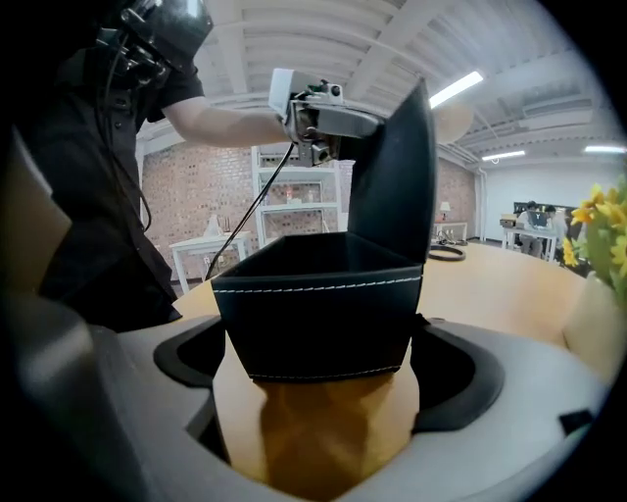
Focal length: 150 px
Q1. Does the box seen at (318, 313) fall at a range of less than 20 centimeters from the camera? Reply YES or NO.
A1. YES.

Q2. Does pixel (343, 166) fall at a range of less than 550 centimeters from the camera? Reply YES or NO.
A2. YES.

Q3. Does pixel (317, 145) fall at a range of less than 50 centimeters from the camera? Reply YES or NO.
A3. YES.

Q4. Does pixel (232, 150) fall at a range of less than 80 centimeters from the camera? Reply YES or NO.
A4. NO.

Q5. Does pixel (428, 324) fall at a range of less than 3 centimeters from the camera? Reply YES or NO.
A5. NO.

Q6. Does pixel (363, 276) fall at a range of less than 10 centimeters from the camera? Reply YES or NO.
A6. YES.

